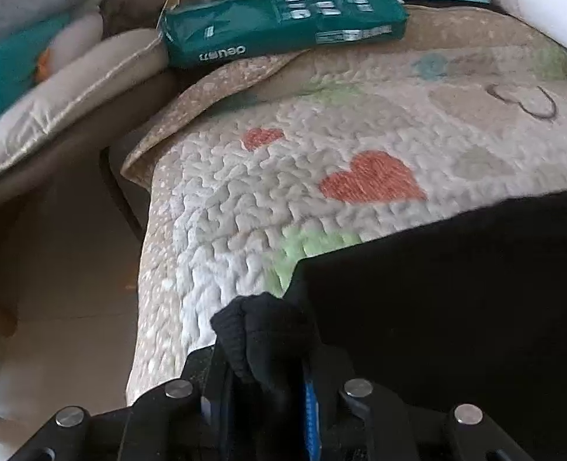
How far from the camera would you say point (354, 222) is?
296 millimetres
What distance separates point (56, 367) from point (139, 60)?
591 millimetres
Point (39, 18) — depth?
387 millimetres
